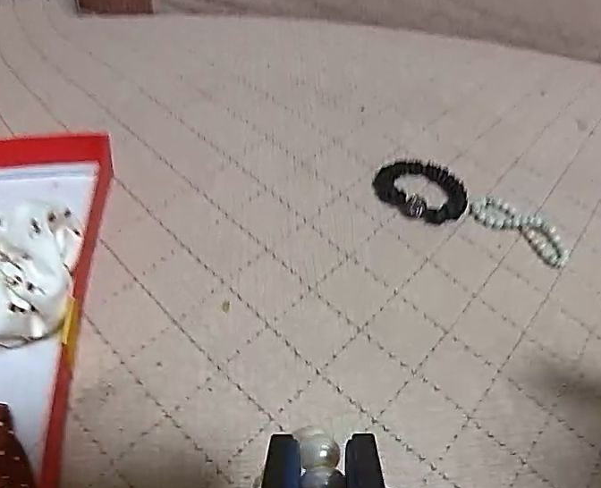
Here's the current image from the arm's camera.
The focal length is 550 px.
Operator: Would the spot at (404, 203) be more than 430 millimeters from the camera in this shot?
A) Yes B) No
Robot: B) No
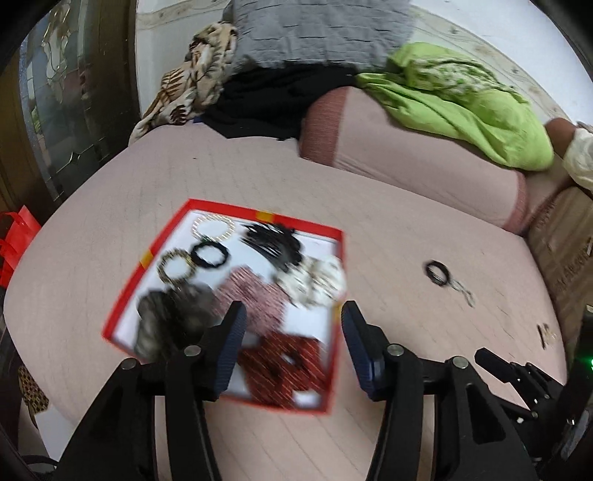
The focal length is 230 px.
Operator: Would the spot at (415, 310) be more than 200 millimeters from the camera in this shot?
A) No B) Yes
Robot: B) Yes
